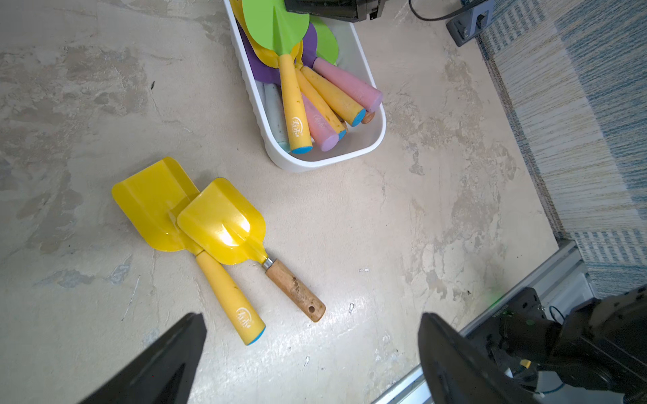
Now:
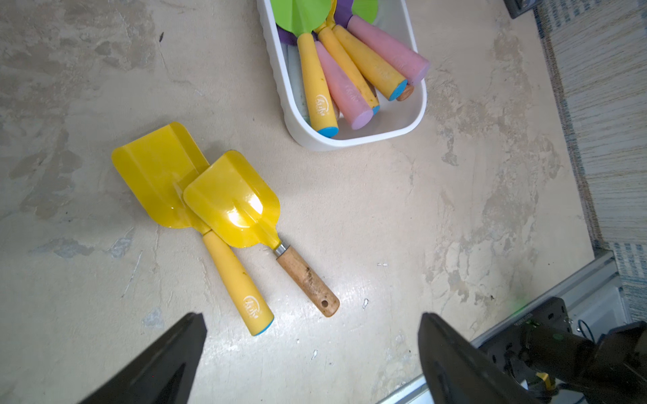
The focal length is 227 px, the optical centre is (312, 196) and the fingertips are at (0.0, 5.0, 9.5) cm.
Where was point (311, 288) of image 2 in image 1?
[298, 296]
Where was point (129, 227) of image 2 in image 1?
[127, 254]
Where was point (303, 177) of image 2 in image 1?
[285, 196]
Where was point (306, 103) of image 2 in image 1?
[284, 129]
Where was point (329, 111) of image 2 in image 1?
[303, 132]
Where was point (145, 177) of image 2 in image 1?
[142, 207]
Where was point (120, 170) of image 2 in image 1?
[119, 203]
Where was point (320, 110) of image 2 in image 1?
[295, 132]
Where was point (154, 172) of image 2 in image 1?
[150, 202]
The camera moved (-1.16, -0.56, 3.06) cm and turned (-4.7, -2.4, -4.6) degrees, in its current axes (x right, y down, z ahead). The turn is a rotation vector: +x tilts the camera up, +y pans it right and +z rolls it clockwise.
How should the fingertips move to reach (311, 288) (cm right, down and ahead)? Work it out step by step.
In image 1: (298, 296)
Lens distortion: small
With the camera's turn undone = (298, 296) rotated by (4.7, 2.4, 4.6) degrees = (301, 273)
Disparity in y = 273 - 288 = -15 px
Pixels from centre = 273 - 196 = 77 px
Depth = (focal length · move down - pixels from centre · move ahead) / disparity = (227 · (-0.56) - 77 · 3.06) / (-15) = (-127.12 - 235.62) / (-15) = -362.74 / (-15) = 24.2 cm
Right of the camera ≈ -0.2 cm
Down from the camera ≈ 9.2 cm
Offset = (right, down, depth) - fingertips = (-0.2, 9.2, 24.2) - (0.0, 5.0, 9.5) = (-0.2, 4.2, 14.7) cm
Between the fingers? no
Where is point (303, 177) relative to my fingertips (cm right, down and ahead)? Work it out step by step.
In image 1: (285, 196)
Lens distortion: small
With the camera's turn undone = (285, 196) rotated by (4.7, 2.4, 4.6) degrees = (295, 176)
Disparity in x = 295 - 303 = -8 px, too small to triangulate
Depth ≈ 26.8 cm
Right of the camera = (x - centre x) · depth / focal length = (303 - 312) · 26.8 / 227 = -1.1 cm
Down from the camera = (y - centre y) · depth / focal length = (177 - 196) · 26.8 / 227 = -2.2 cm
Offset = (right, down, depth) - fingertips = (-1.1, -2.2, 26.8) - (0.0, 5.0, 9.5) = (-1.1, -7.2, 17.3) cm
Between the fingers? no
